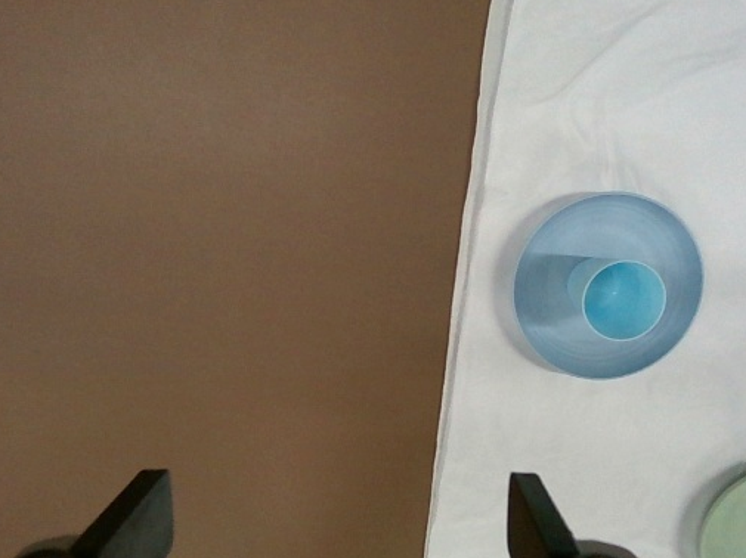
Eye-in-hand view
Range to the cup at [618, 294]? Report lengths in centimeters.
56.7
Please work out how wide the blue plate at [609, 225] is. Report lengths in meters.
0.200
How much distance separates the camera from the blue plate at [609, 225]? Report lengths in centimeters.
59.6
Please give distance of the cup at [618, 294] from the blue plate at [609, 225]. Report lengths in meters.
0.078
